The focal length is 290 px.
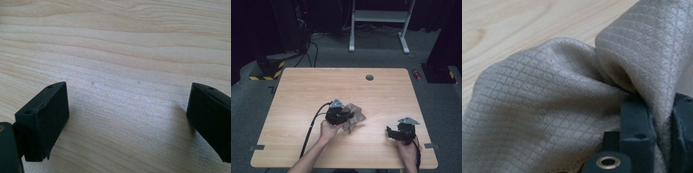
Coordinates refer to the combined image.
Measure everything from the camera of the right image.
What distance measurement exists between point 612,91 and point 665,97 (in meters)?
0.023

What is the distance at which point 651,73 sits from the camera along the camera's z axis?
0.299 feet

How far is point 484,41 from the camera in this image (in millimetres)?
225

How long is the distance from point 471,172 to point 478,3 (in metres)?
0.166

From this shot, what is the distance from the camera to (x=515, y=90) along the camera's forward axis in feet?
0.358

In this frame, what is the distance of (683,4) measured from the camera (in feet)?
0.312

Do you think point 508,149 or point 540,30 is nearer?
point 508,149

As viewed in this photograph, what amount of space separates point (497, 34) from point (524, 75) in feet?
0.432

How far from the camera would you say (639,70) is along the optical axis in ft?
0.307

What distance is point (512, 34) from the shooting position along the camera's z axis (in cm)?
23.3

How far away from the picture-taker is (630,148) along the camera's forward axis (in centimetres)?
7.5

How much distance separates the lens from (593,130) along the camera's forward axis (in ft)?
0.354

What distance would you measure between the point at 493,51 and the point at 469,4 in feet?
0.179

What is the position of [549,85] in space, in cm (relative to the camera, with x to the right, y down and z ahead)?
(-0.9, 0.0, 10.8)

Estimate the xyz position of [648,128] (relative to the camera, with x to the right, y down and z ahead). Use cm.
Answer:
(2.0, 1.2, 8.0)

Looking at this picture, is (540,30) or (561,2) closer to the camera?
(540,30)

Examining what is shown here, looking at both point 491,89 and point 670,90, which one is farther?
point 491,89

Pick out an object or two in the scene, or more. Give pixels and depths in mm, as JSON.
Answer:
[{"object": "cloth", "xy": [544, 101], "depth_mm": 109}]
